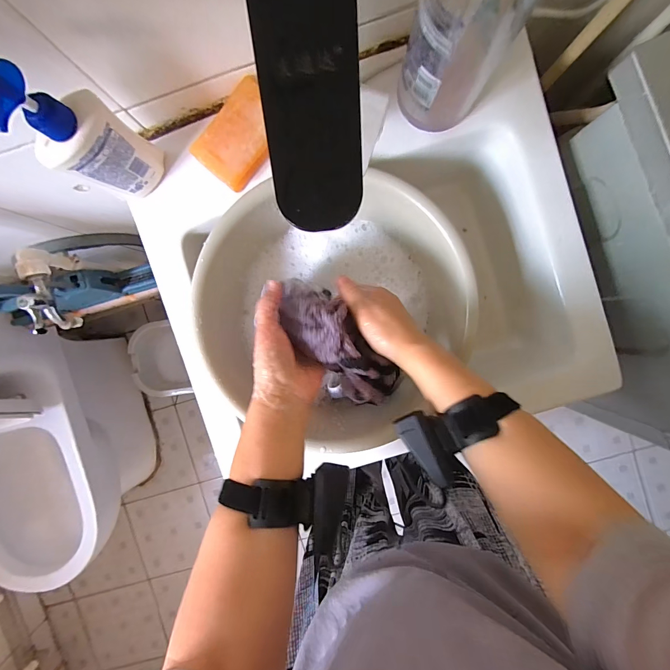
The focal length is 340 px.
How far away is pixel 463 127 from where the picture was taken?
0.39 metres

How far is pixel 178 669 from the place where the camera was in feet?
0.70

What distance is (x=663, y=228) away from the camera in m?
0.34

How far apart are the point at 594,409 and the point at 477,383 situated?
0.39m

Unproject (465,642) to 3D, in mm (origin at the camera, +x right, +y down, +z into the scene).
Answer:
(74, 175, 191)

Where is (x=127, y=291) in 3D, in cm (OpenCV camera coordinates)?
(-44.5, -9.4, 71.9)

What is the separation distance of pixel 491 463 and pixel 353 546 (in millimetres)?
279

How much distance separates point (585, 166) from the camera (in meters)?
0.40

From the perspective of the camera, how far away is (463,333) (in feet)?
1.28

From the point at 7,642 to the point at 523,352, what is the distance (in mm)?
1868

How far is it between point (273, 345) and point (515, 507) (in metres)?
0.24

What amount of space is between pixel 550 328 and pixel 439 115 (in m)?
0.28

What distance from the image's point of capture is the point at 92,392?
94.6cm

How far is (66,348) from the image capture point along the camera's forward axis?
2.844 ft

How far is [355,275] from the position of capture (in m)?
0.48

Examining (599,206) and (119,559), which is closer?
(599,206)

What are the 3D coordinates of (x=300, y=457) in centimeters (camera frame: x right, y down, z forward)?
(-3.2, 11.4, 31.3)

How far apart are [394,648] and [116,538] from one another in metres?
1.49

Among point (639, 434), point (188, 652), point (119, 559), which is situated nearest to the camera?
point (188, 652)

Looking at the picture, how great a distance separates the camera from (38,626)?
4.105 ft

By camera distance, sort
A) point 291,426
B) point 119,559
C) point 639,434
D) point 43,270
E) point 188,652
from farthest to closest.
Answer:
point 119,559 > point 43,270 > point 639,434 > point 291,426 > point 188,652

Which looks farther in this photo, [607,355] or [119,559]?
[119,559]

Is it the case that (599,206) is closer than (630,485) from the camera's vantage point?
Yes
